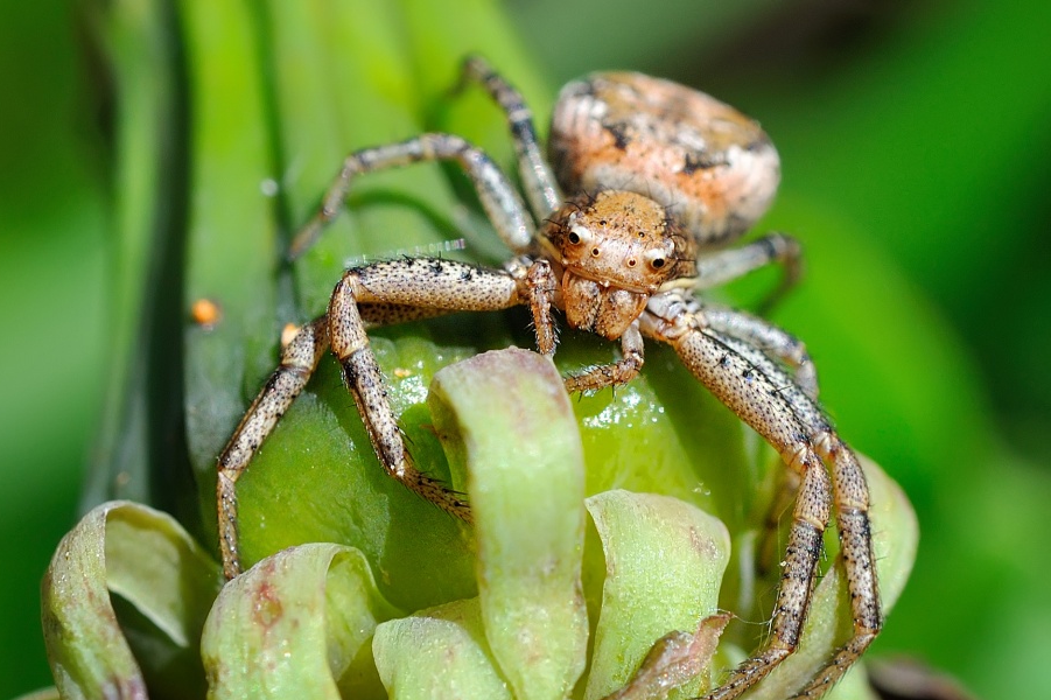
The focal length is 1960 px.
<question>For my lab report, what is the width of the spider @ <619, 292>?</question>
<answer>1.3 cm</answer>
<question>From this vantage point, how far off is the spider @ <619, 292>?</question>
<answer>3.6 cm</answer>
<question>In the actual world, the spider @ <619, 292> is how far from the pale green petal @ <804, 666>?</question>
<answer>0.8 cm</answer>
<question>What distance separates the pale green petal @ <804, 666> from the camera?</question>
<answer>3.3 cm</answer>
